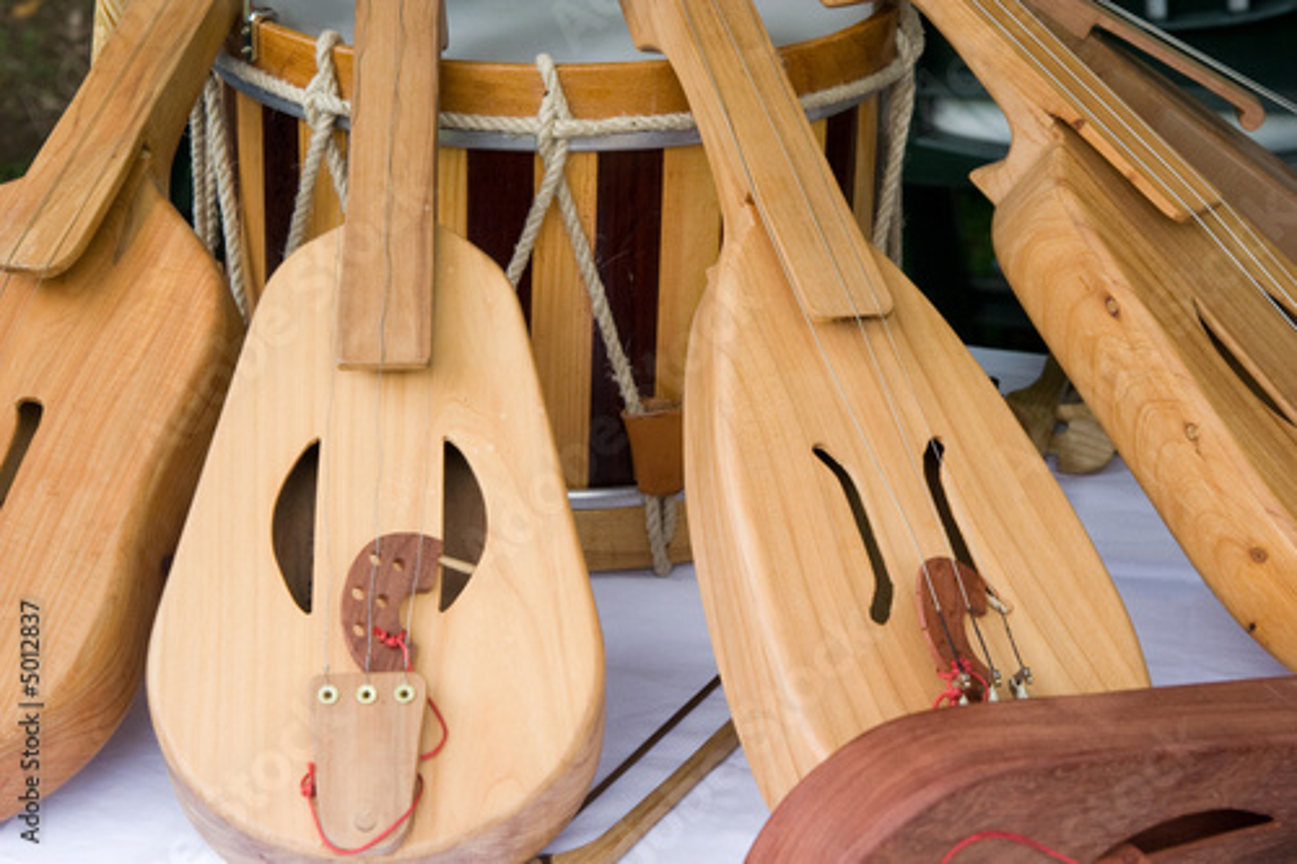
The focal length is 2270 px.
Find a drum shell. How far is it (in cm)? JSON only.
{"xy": [613, 206], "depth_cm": 116.3}
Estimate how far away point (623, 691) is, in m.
1.130
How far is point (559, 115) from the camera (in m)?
1.128
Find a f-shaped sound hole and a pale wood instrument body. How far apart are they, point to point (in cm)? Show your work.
F-shaped sound hole: at (867, 538), depth ≈ 101.9 cm
Pale wood instrument body: at (465, 647), depth ≈ 96.8 cm
Offset across the image ≈ 18.2 cm
Depth offset = 101.9 − 96.8 = 5.1 cm
Total distance = √(offset across the image² + depth offset²) = √(18.2² + 5.1²) = 18.9 cm
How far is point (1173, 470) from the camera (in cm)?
104.5
